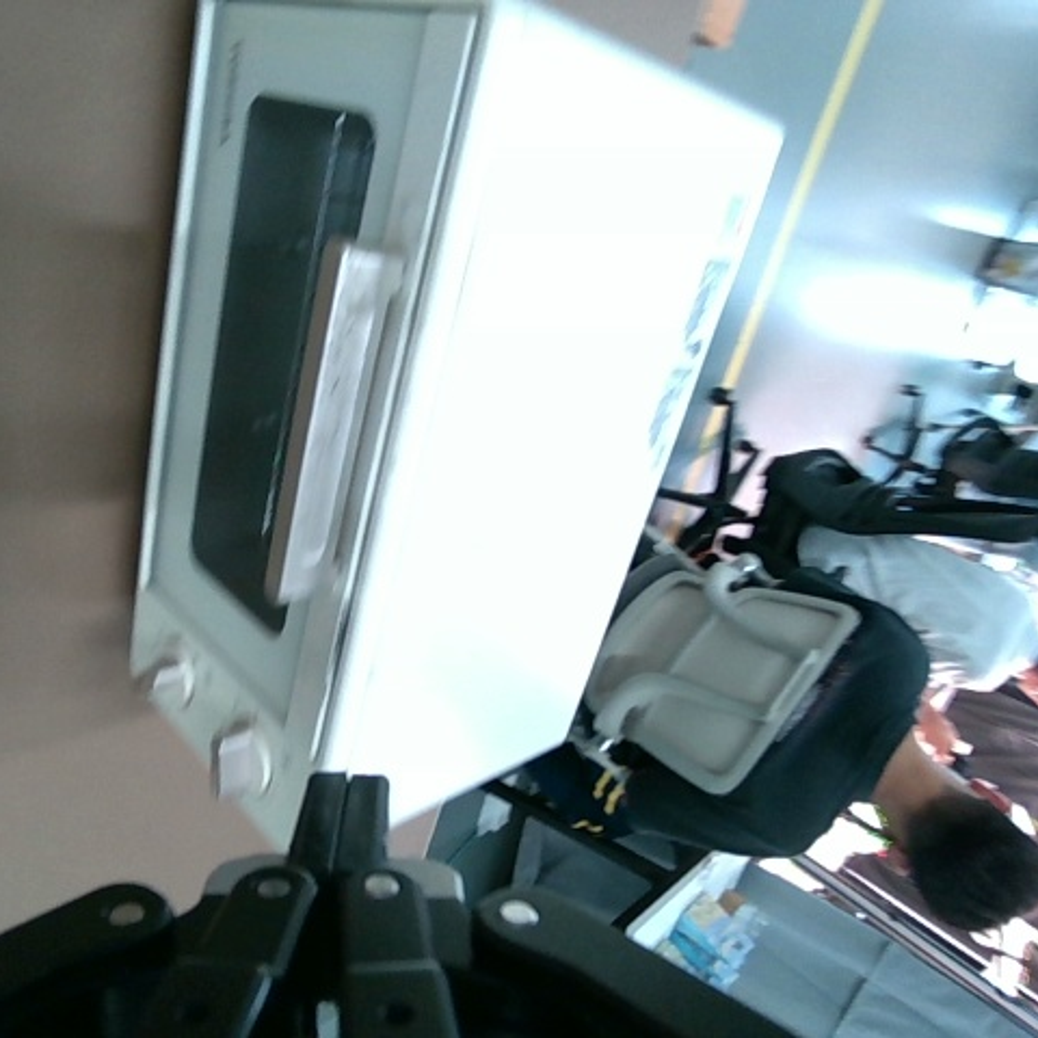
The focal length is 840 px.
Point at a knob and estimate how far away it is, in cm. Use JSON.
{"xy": [241, 762], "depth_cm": 39.2}
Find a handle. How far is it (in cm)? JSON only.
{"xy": [355, 286], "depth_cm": 27.6}
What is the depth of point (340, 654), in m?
0.340
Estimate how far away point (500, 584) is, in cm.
38.4
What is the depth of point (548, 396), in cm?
34.5
